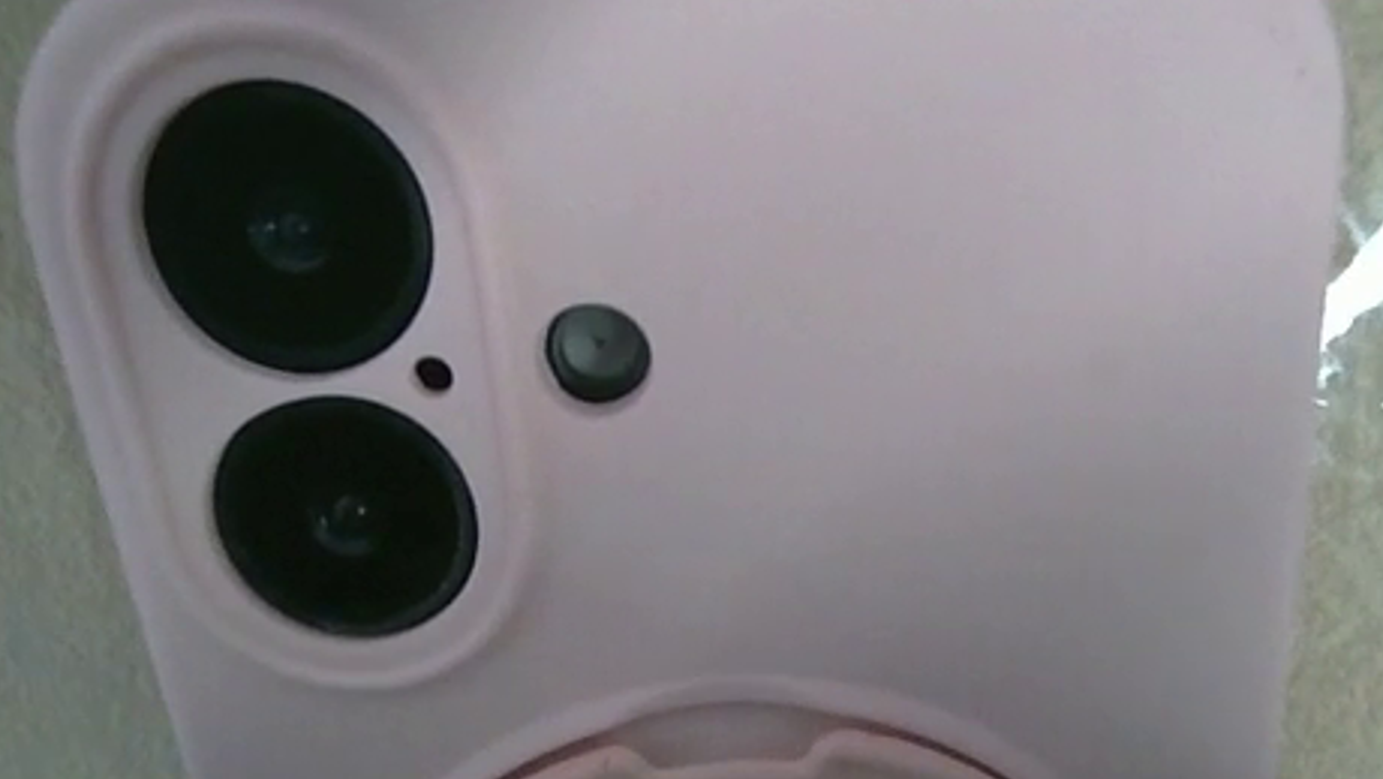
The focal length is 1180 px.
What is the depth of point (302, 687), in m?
0.074
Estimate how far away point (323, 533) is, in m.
0.072
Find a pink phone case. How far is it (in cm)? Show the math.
Position in the image: (759, 341)
Opposite edges: (115, 527), (1300, 527)
Apparent span = 1300 - 115 = 1185 px
Actual span ≈ 7.3 cm
Distance from the camera = focal length * actual span / apparent span = 1180 * 7.3 / 1185 = 7.3 cm
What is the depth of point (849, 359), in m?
0.067
